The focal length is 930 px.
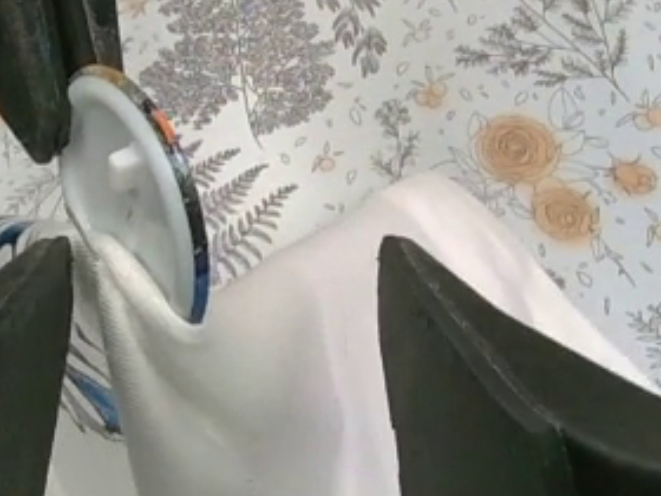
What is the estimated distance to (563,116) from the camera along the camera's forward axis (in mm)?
473

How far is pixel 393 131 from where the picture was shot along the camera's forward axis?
475 mm

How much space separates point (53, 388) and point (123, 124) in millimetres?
39

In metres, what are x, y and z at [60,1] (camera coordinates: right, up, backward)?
(-0.041, 0.038, -0.136)

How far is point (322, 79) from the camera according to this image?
0.49 meters

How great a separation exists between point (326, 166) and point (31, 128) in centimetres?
33.1

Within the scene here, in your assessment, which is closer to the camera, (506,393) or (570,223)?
(506,393)

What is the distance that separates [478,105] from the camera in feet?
1.57

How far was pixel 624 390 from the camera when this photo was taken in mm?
91

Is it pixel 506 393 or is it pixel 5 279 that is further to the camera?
pixel 5 279

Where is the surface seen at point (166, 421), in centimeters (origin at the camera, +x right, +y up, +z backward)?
(-2.5, -2.6, -14.0)

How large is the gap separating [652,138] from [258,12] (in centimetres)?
21.7

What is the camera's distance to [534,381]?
92 mm

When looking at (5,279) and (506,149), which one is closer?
(5,279)

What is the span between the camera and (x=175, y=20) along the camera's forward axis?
51.5 cm

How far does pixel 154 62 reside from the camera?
1.650ft

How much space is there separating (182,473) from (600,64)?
400 mm

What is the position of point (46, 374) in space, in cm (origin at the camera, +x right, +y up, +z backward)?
(-3.9, -1.7, -12.7)

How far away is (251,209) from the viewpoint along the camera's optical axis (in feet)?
1.50

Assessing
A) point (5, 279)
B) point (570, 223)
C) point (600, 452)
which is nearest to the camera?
point (600, 452)

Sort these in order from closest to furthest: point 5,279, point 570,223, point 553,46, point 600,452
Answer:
point 600,452, point 5,279, point 570,223, point 553,46

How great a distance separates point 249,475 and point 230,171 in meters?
0.33

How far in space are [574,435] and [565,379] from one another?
0.057ft
